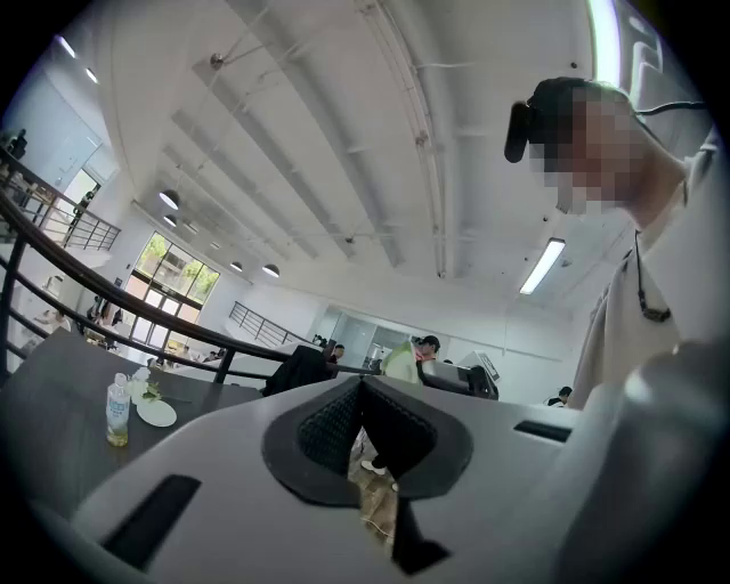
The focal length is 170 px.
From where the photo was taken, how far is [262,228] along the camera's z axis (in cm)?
422.9

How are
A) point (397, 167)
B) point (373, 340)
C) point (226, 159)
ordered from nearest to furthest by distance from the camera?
point (397, 167) < point (226, 159) < point (373, 340)

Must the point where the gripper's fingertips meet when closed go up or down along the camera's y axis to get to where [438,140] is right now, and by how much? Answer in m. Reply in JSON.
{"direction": "up", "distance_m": 1.512}

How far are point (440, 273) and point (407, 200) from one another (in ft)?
4.888

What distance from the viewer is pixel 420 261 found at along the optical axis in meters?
3.459

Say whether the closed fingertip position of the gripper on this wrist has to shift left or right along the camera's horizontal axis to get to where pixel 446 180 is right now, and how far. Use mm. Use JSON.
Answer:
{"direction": "right", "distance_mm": 910}

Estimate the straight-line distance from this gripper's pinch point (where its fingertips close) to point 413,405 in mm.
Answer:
41

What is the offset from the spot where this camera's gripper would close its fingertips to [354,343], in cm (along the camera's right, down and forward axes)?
(-22.9, 146.8, 463.6)

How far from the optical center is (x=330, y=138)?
65.55 inches

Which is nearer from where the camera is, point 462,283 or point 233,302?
point 462,283

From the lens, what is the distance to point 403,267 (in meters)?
3.826

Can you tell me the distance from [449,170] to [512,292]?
2601 mm

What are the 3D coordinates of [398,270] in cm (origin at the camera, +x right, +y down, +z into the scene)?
(83.8, -44.4, 387.1)

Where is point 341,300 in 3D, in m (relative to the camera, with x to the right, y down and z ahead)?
(-0.490, 0.248, 4.112)

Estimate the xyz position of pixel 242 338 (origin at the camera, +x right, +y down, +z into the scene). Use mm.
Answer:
(-3761, 1513, 4695)

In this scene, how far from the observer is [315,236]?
4.042m

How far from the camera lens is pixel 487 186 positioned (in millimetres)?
1563

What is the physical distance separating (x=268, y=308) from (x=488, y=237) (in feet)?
18.738

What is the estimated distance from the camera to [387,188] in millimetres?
2256

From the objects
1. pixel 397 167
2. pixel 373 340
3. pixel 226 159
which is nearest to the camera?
pixel 397 167

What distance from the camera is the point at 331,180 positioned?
8.169ft

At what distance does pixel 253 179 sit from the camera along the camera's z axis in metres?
2.843

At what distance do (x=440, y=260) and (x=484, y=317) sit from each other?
1.315 m

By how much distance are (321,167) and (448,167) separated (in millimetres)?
1862

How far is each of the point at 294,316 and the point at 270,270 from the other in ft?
4.613

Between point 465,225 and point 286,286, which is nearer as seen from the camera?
point 465,225

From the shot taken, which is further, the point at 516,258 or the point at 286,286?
the point at 286,286
